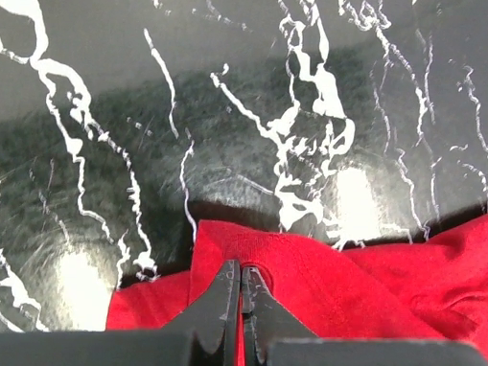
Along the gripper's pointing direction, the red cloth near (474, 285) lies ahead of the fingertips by 0.05 m.
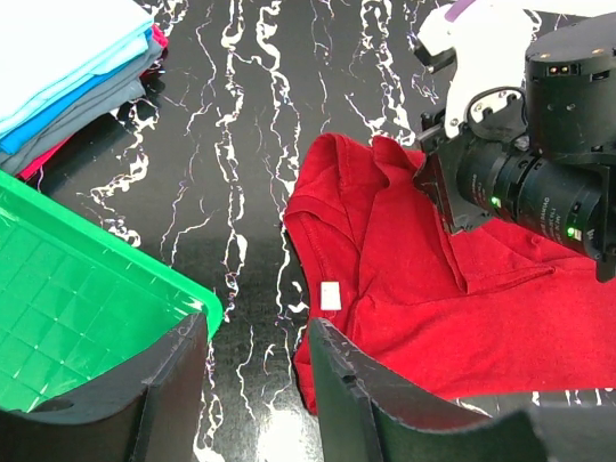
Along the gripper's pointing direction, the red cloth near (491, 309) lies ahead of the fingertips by 0.17 m.
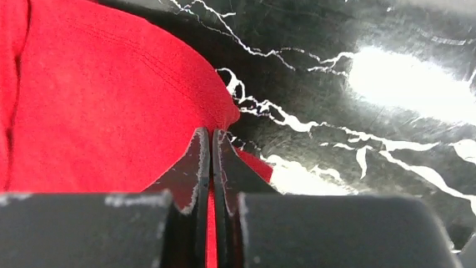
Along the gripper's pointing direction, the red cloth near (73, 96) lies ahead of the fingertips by 0.11 m.
